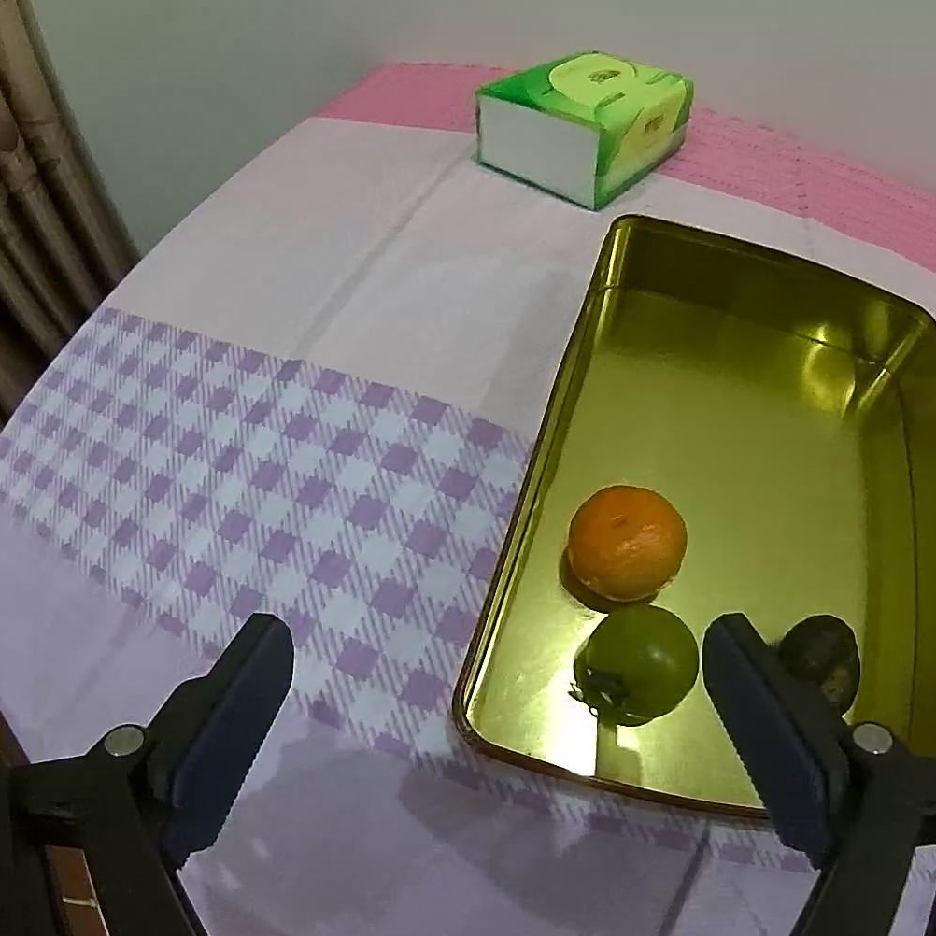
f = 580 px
For the orange at (629, 544) to get to the dark fruit at (825, 656), it must be dragged across the image to the right.
Since the dark fruit at (825, 656) won't move, the green fruit at (638, 665) must go to the right in the image to meet it.
